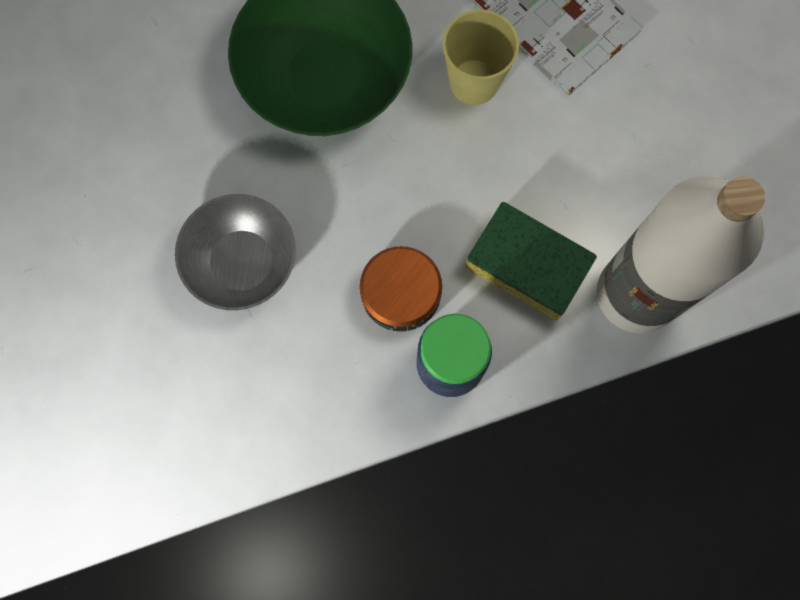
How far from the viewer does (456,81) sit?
0.972 m

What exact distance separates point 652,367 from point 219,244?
87.4 cm

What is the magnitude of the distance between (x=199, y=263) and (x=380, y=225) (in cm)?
19.6

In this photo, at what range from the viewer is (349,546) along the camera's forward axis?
4.956 feet

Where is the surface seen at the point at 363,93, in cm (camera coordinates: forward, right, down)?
(102.2, -4.0, -22.8)

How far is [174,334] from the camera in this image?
969 millimetres

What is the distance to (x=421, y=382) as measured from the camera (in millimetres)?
957

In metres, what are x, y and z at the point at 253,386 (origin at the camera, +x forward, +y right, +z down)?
(0.957, -0.152, 0.090)

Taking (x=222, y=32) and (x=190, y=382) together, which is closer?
(x=190, y=382)

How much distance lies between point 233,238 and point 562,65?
1.342 feet

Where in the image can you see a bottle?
(683,252)

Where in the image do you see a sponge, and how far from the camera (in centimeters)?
(530,261), 95.0 centimeters

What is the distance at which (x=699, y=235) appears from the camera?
715mm

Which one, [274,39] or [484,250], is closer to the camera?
[484,250]

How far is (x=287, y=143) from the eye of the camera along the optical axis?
39.99 inches

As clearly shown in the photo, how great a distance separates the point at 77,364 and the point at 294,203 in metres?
0.283

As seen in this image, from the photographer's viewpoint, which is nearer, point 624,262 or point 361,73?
point 624,262

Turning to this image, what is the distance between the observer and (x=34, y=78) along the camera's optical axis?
3.390 ft

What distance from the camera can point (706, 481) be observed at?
1532 mm
